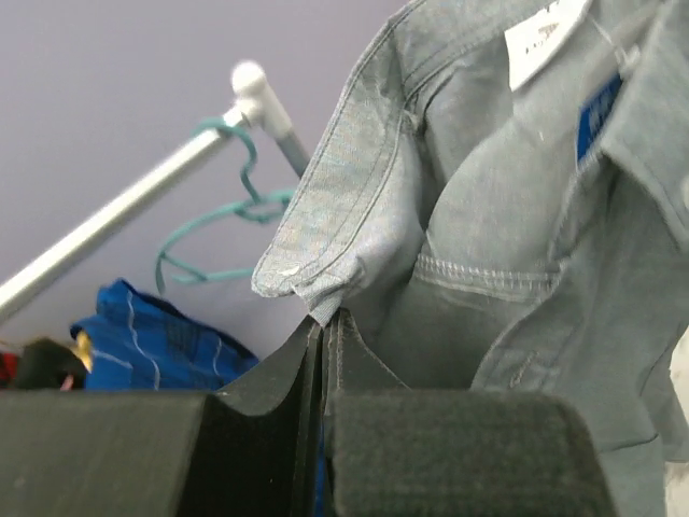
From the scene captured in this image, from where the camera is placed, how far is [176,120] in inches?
21.24

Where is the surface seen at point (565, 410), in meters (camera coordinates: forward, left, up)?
(0.034, -0.018, -0.012)

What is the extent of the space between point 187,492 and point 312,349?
0.073 metres

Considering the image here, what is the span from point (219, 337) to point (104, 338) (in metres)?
0.208

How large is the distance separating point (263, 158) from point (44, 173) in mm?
276

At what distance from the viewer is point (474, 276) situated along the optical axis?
0.153m

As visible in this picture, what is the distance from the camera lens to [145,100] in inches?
20.11

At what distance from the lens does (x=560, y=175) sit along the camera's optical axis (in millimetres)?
147

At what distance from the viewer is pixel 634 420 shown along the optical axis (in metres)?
0.188

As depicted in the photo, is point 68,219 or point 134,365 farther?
point 68,219

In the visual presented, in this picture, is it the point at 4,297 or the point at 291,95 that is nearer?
the point at 4,297

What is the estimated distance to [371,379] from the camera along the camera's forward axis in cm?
8.3

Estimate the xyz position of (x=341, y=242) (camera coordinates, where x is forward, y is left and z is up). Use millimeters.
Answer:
(139, 2, 7)

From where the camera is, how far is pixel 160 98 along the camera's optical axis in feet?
1.704

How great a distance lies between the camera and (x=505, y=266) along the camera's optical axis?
0.493 ft

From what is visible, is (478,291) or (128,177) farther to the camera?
(128,177)

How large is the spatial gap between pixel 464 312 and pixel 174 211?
0.532m
